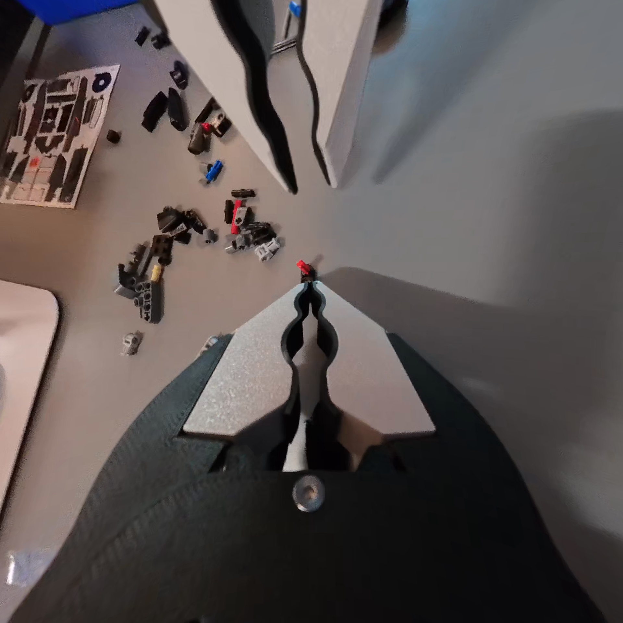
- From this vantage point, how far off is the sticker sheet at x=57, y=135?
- 0.272 meters from the camera.
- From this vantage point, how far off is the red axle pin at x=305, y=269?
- 0.155 meters from the camera.
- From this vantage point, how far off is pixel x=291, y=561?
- 0.041 meters from the camera.
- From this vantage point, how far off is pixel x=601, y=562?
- 0.101 meters from the camera.
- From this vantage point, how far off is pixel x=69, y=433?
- 0.199 meters from the camera.
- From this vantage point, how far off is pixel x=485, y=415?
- 0.121 meters from the camera.
